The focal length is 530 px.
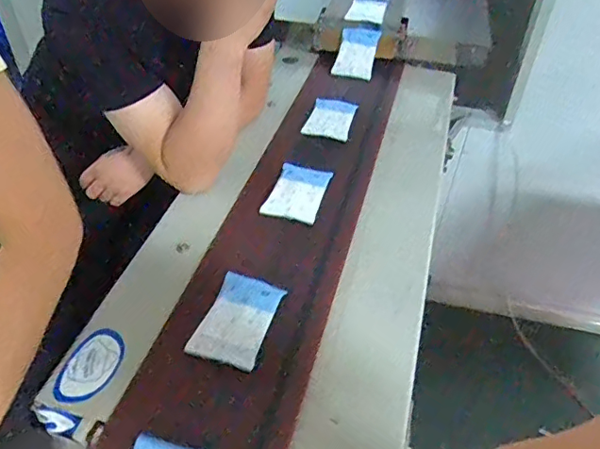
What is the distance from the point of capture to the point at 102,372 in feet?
2.056

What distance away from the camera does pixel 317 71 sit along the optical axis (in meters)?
1.216

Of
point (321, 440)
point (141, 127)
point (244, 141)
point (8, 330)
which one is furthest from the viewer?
point (244, 141)

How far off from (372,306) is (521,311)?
117.6 centimetres

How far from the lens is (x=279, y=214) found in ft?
2.726

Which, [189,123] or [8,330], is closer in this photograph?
[8,330]

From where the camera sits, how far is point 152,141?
0.801 m

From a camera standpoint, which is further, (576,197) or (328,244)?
(576,197)

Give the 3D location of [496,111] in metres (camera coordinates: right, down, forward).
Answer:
(0.474, -0.271, 1.270)

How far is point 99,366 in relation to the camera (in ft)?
2.071

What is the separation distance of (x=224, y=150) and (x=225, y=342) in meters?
0.338

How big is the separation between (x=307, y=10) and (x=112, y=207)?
2.158ft

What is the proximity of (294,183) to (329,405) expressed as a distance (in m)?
0.392

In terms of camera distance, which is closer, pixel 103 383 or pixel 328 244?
pixel 103 383

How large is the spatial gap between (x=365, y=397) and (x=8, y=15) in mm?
1362

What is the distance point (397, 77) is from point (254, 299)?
2.180 feet

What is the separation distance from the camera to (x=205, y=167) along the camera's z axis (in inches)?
33.45

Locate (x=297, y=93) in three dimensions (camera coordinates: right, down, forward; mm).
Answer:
(-5, -295, 1190)

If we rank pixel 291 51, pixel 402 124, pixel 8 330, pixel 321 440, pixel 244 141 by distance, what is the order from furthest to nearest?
pixel 402 124
pixel 291 51
pixel 244 141
pixel 321 440
pixel 8 330

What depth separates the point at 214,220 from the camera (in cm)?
85.0

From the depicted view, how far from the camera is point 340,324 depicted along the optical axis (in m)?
0.682

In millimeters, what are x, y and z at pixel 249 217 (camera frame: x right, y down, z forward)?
(-80, -11, 834)

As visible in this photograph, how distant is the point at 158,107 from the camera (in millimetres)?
796
